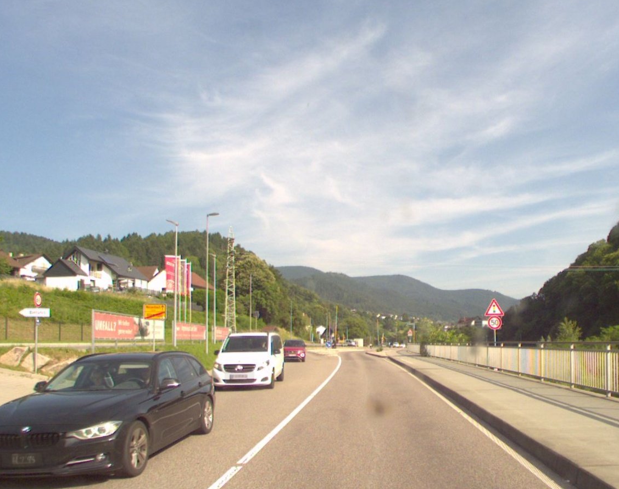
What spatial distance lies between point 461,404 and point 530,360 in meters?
5.88

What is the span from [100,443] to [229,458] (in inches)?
61.7

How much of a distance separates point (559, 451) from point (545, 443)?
1.88 ft

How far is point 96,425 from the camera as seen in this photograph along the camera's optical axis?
615 cm

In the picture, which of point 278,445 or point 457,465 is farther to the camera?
point 278,445

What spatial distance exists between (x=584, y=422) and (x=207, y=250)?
25374 mm

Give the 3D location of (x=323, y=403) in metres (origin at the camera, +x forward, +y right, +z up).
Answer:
(12.46, 0.39, -3.76)

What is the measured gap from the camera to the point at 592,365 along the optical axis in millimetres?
11610

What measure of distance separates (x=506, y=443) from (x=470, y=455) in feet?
3.23

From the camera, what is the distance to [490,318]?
22278 mm

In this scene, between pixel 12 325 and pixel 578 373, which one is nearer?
pixel 578 373

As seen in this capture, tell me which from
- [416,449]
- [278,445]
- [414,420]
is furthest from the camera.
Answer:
[414,420]

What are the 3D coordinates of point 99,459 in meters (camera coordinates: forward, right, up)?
(5.94, -2.31, -2.37)

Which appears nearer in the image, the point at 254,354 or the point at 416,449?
the point at 416,449

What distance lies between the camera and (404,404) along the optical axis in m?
12.0

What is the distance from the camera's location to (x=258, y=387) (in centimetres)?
1709

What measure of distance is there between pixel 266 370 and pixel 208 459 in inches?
408

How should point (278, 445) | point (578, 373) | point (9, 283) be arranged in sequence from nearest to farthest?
point (278, 445)
point (578, 373)
point (9, 283)

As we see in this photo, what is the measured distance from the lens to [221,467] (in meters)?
6.19

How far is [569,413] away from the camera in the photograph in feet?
27.3

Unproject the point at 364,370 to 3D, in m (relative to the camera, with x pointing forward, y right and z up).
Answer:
(25.26, 2.77, -6.06)

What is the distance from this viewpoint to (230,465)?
6.37 m

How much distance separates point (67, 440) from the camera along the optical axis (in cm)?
618
